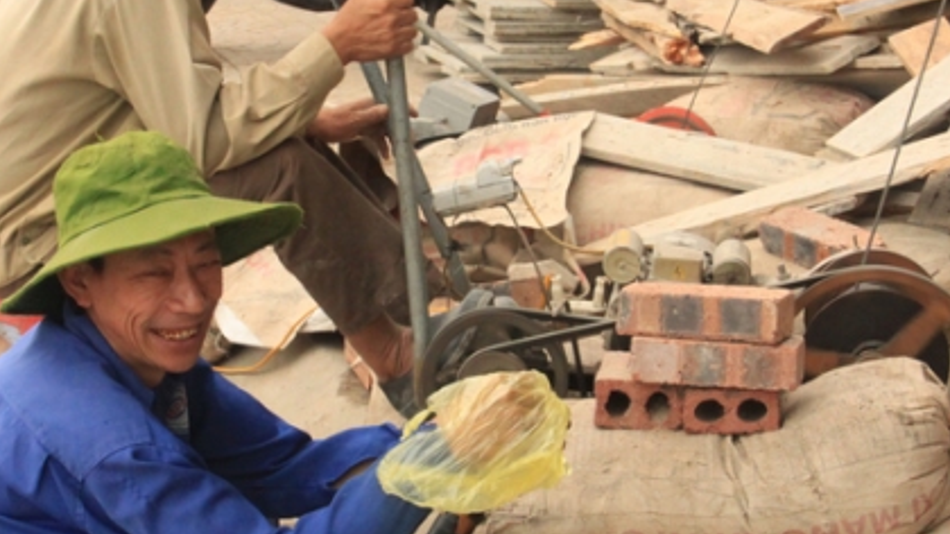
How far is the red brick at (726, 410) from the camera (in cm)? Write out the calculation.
Opposite edges: (681, 410), (782, 414)
Physical span ≈ 18.8 cm
Span in pixels = √((782 − 681)² + (414 − 410)²) = 101 px
Focal length ≈ 1790 px
Depth = focal length × physical span ÷ span in pixels = 1790 × 18.8 ÷ 101 = 333.2 cm
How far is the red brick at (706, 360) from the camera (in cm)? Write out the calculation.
Opposite edges: (629, 363), (803, 365)
Physical span ≈ 32.0 cm
Span in pixels = √((803 − 629)² + (365 − 363)²) = 174 px
Depth = focal length × physical span ÷ span in pixels = 1790 × 32.0 ÷ 174 = 329.2 cm
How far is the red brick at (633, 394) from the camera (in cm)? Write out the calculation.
Opposite edges: (594, 390), (680, 390)
Physical span ≈ 16.3 cm
Span in pixels = 680 − 594 = 86 px
Depth = focal length × physical span ÷ span in pixels = 1790 × 16.3 ÷ 86 = 339.3 cm
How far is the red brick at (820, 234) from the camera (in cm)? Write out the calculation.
Opposite edges: (766, 216), (863, 248)
Physical span ≈ 23.6 cm
Span in pixels = √((863 − 766)² + (248 − 216)²) = 102 px
Depth = focal length × physical span ÷ span in pixels = 1790 × 23.6 ÷ 102 = 414.2 cm
